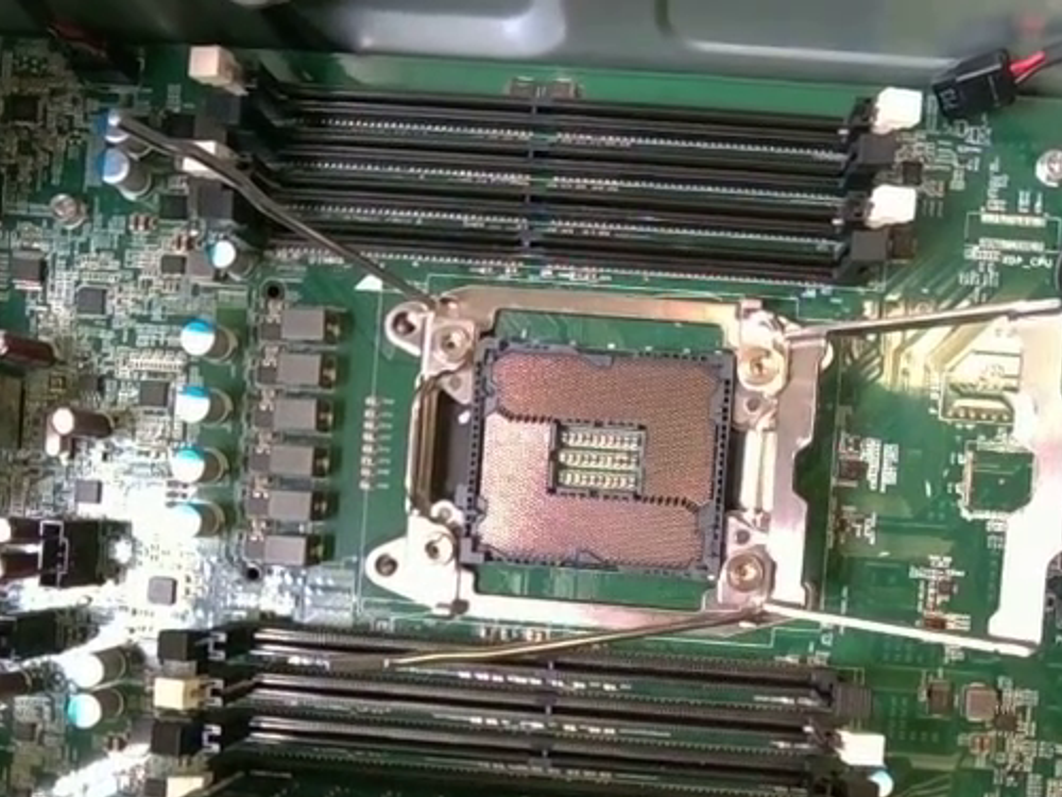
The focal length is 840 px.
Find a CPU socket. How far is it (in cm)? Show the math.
Pixel: (561, 455)
Endpoints: (410, 446), (793, 472)
Apparent span = sqrt((793 - 410)^2 + (472 - 446)^2) = 384 px
Physical span ≈ 8.6 cm
Distance = focal length * physical span / apparent span = 840 * 8.6 / 384 = 18.8 cm
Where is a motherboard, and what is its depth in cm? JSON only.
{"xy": [306, 511], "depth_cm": 18.9}
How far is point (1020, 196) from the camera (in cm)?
19.2
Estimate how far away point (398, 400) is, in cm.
19.5
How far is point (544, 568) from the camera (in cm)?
19.4
